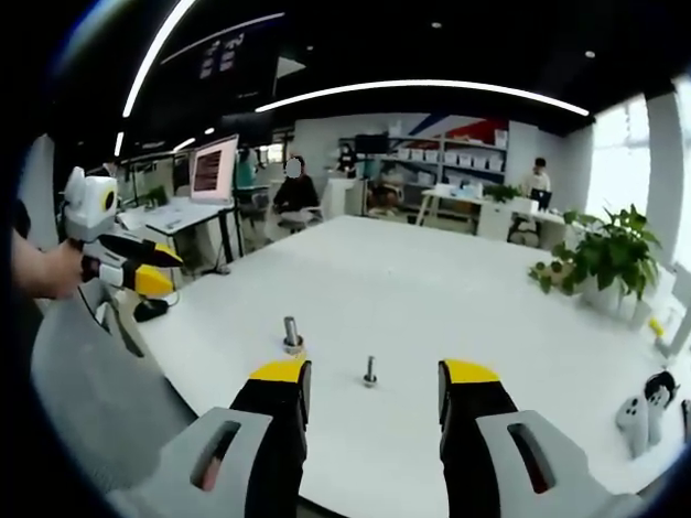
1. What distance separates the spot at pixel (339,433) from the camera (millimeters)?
Maybe 236 mm.
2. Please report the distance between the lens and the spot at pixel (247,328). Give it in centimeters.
43 cm from the camera.
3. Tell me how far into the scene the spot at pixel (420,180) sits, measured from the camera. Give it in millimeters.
Estimated at 5036 mm.
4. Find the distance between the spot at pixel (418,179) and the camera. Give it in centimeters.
I'd say 505 cm.
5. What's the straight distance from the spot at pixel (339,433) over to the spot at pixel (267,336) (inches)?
I'd say 9 in.
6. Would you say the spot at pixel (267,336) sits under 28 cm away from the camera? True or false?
False
